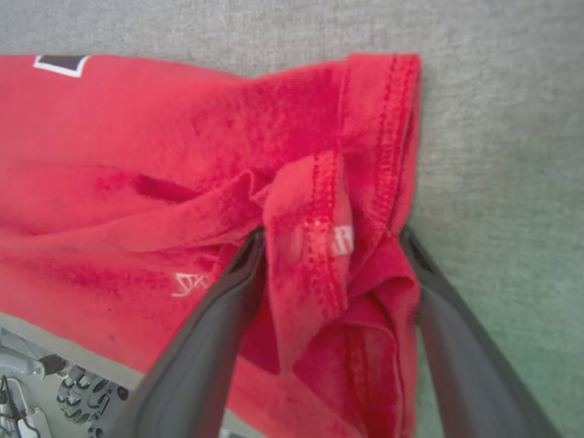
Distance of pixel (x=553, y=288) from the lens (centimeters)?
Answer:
7.2 cm.
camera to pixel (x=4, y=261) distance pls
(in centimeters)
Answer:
16.6 cm.
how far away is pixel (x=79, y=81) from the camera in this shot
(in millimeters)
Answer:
124 mm.
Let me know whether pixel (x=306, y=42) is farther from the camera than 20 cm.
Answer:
Nope.
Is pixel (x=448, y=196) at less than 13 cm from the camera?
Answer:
Yep.
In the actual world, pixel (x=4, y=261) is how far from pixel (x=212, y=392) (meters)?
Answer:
0.167 m.
